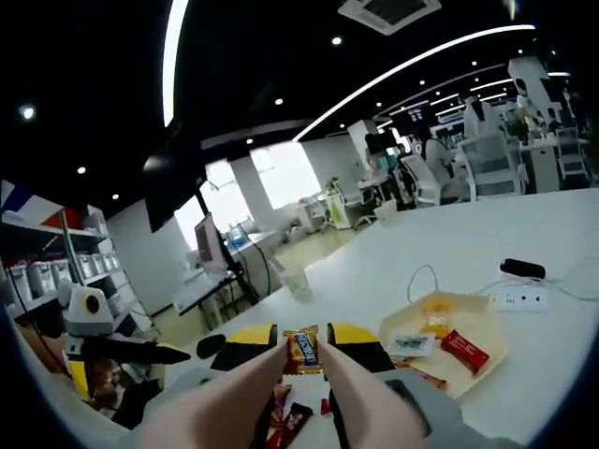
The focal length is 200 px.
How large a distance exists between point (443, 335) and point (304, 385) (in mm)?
230

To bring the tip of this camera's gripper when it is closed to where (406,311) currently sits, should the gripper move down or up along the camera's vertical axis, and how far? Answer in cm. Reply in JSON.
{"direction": "down", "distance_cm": 8.0}

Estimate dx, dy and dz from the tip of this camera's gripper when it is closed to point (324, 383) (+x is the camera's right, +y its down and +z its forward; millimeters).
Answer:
(23, 182, 116)

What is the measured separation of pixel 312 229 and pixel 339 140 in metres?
3.252

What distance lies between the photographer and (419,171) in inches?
64.49

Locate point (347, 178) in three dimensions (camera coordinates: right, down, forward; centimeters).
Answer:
(138.5, -166.0, 584.1)

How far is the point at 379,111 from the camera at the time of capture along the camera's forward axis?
187.18 inches

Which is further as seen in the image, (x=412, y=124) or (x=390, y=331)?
(x=412, y=124)

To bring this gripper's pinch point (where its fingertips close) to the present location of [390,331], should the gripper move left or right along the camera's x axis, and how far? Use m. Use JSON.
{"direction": "right", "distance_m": 0.135}

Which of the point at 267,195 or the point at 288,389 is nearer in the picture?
the point at 288,389

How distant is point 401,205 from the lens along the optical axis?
352.1cm

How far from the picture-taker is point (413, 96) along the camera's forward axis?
12.724ft

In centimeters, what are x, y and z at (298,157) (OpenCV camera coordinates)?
(-13.1, -213.4, 540.0)

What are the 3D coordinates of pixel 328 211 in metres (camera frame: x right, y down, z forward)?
(0.574, -0.441, 4.290)

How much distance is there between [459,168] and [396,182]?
1964 mm

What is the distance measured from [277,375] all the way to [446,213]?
2.705 ft

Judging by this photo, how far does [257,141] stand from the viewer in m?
4.826

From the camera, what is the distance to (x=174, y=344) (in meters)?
1.966

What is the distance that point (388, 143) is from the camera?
323.5cm

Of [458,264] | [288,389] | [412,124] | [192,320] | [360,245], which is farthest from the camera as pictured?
[192,320]

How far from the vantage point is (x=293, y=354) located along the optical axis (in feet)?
0.316

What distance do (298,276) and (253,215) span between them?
4418 millimetres

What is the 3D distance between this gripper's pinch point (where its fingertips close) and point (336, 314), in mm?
322

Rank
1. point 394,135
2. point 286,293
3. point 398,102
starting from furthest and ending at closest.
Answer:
point 398,102 → point 394,135 → point 286,293

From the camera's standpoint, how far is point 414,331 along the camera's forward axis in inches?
10.12

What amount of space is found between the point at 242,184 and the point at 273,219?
3.887 feet

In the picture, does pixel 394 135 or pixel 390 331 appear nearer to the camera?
pixel 390 331
